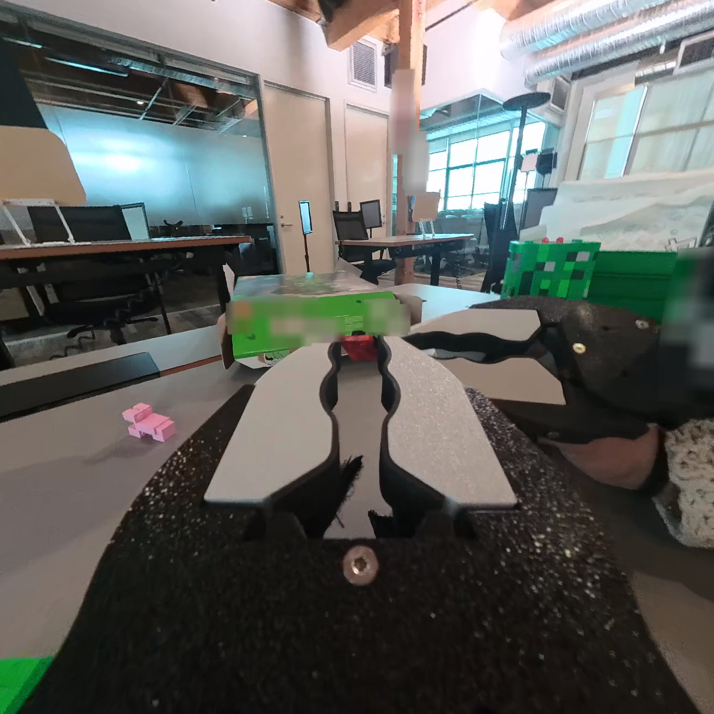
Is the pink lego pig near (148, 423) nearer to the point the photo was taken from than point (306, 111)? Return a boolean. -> true
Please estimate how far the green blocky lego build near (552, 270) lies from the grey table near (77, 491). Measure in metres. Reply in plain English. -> Best guess: 0.42 m.
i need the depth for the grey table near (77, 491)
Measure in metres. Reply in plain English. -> Roughly 0.21 m.
